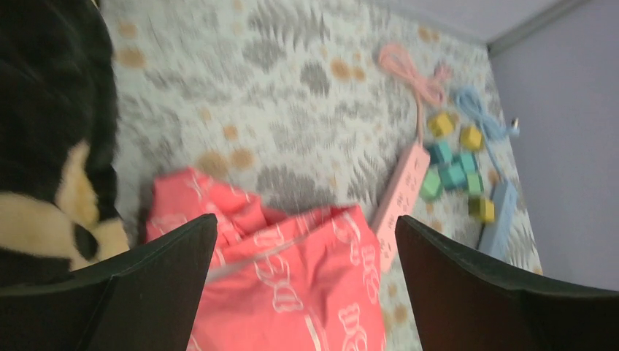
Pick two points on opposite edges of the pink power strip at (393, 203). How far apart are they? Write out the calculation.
True size ≈ 5.2 cm
Endpoints: (381, 199), (411, 211)
Size in pixels = sqrt((411 - 381)^2 + (211 - 199)^2) = 32 px
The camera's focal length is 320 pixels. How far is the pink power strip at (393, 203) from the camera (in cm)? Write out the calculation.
Distance = focal length * true size / size in pixels = 320 * 5.2 / 32 = 52.0 cm
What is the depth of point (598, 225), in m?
0.68
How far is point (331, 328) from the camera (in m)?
0.32
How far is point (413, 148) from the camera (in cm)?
53.8
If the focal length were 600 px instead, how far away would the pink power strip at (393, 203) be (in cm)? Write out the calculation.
Distance = focal length * true size / size in pixels = 600 * 5.2 / 32 = 97.5 cm
